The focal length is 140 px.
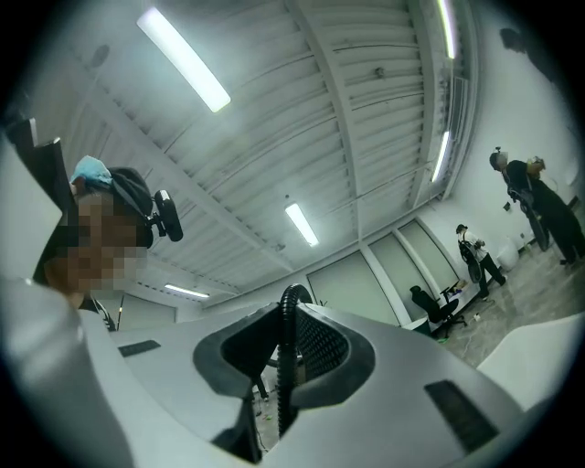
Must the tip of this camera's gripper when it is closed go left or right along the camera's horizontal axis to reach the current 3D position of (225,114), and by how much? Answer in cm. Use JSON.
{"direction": "left", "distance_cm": 62.0}

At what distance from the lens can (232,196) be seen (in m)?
1.708

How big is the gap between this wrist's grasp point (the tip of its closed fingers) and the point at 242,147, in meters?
1.632

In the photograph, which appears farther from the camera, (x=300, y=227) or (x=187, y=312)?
(x=187, y=312)

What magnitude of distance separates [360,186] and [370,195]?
576 millimetres

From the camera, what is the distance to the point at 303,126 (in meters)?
1.274

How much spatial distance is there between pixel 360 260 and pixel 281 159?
113.39 inches

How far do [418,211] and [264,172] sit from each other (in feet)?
13.149

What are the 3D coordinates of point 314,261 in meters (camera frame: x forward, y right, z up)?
(3.405, 0.603, -0.661)

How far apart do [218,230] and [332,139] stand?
6.889ft

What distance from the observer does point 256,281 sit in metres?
3.744

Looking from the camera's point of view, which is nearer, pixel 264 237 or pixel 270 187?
pixel 270 187

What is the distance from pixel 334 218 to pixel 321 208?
1.403ft

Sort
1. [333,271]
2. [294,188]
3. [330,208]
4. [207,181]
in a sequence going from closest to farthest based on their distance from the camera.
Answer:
[207,181]
[294,188]
[330,208]
[333,271]

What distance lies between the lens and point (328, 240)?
3.178 meters

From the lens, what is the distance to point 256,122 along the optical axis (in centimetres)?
113.7

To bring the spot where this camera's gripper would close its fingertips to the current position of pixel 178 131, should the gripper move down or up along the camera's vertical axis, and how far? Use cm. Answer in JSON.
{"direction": "up", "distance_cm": 108.5}

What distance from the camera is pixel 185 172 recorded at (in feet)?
4.145

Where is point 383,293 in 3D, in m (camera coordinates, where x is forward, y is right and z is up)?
(2.565, 2.031, -1.279)

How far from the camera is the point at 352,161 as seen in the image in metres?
1.588

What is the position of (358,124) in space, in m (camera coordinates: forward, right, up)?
(1.344, 0.847, 1.388)

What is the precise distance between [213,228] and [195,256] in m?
0.885

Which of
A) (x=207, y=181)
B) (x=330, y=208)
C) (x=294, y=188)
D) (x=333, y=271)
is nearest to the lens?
(x=207, y=181)

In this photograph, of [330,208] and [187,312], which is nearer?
[330,208]

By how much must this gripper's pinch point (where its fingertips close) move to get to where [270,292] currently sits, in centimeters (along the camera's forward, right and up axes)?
(350.3, -56.5, -152.3)

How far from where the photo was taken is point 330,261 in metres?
3.411

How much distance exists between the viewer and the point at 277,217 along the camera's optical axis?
2.193 m
